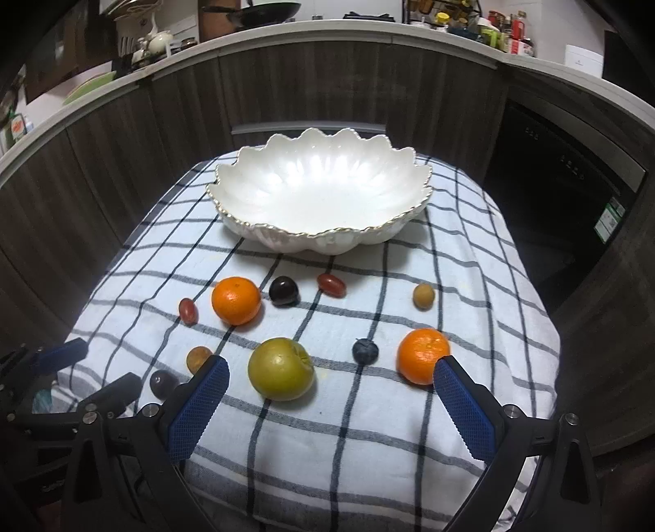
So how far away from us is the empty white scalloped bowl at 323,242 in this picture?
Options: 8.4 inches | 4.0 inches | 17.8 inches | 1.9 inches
8.4 inches
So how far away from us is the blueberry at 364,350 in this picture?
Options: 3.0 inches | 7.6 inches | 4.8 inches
7.6 inches
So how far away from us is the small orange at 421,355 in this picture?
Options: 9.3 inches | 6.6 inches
6.6 inches
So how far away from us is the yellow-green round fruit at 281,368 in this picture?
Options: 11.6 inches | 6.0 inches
6.0 inches
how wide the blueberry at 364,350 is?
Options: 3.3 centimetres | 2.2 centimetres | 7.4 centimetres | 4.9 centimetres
2.2 centimetres
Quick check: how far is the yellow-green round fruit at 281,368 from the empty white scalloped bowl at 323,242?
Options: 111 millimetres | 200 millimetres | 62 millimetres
111 millimetres
